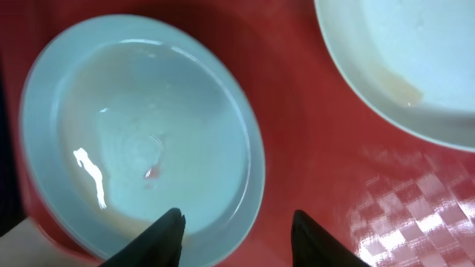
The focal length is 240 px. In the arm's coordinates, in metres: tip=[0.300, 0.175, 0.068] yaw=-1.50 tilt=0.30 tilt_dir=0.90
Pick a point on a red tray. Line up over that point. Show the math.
Red tray: pixel (381, 185)
Where the gripper would land: (258, 161)
Offset right in the picture: about 0.078 m
Offset up in the picture: about -0.010 m
Picture right, in the arm's axes = (cos(yaw), sin(yaw)) = (cos(-1.50), sin(-1.50)) = (0.071, -0.997)
Picture up, in the arm's axes = (-sin(yaw), cos(yaw)) = (0.997, 0.071)
Move = offset right * picture right + offset up * picture up = 0.078 * (0.071, -0.997) + (-0.010) * (0.997, 0.071) = (-0.004, -0.078) m
New position = tip + move = (0.300, 0.175) + (-0.004, -0.078) = (0.296, 0.097) m
Distance to move = sqrt((-0.004)^2 + (-0.078)^2) = 0.078 m
Already lined up (within 0.02 m)? 0.078 >= 0.02, so no
